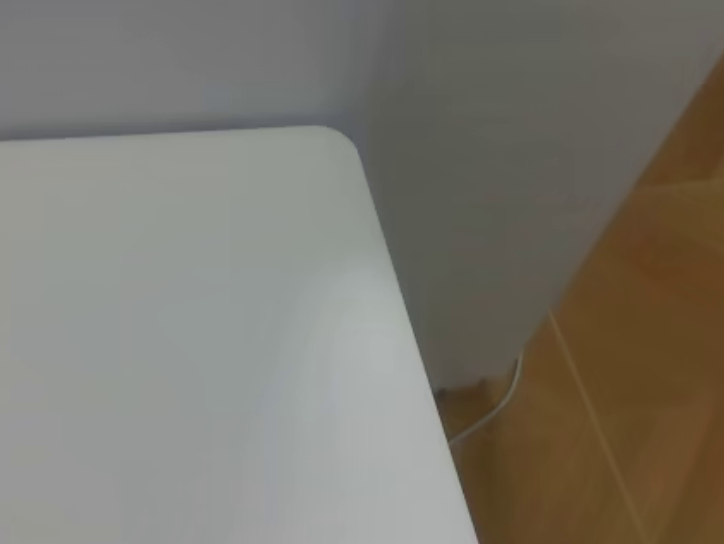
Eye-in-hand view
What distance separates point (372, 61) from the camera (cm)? Roughly 70.8 cm.
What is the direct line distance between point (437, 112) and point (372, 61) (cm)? Roughly 10.2 cm.
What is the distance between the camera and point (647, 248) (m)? Roughly 1.797 m.
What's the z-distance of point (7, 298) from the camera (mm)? Roughly 620 mm.
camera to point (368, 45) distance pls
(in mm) Roughly 691 mm.
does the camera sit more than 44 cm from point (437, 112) Yes.
